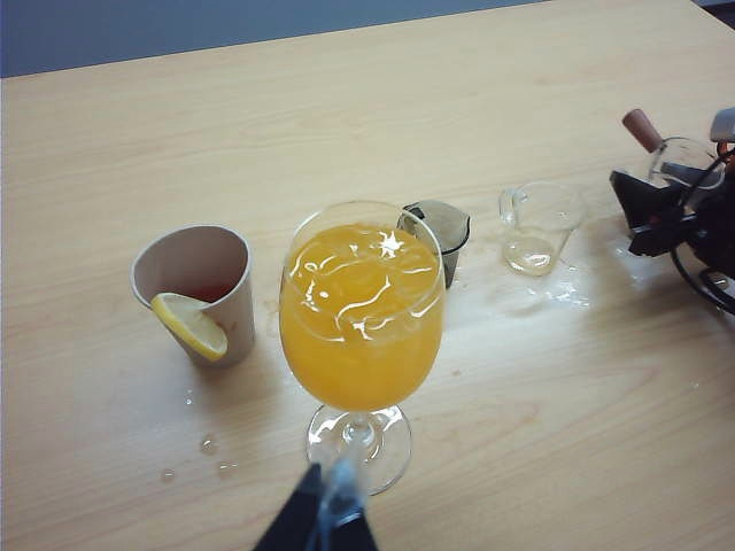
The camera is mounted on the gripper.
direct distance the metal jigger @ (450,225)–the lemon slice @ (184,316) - 22 centimetres
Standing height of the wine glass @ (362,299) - 19 centimetres
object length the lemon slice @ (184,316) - 5 centimetres
